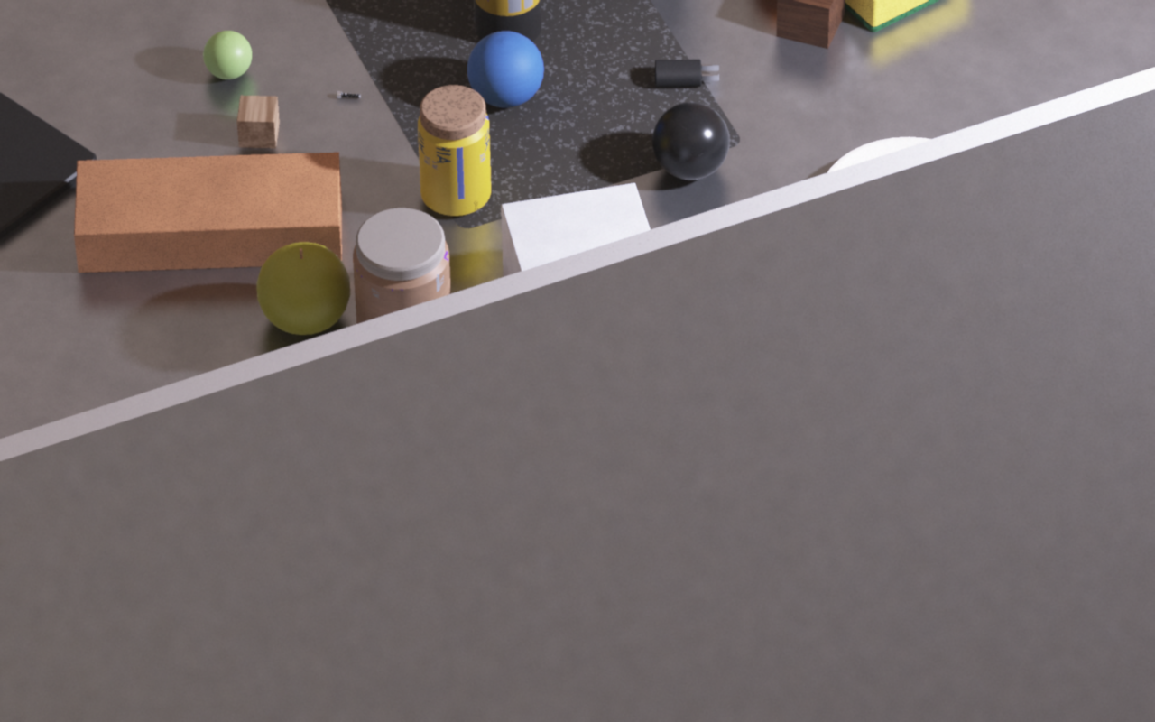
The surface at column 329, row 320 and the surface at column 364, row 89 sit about 1 foot from each other.
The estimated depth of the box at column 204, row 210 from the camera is 14 feet.
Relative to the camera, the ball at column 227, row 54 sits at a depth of 14 feet.
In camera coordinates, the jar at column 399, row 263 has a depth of 13 feet.
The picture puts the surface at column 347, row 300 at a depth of 14 feet.
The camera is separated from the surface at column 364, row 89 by 14 feet.
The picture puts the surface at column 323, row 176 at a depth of 14 feet.
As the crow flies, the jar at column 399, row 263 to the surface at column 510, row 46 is 1 foot.
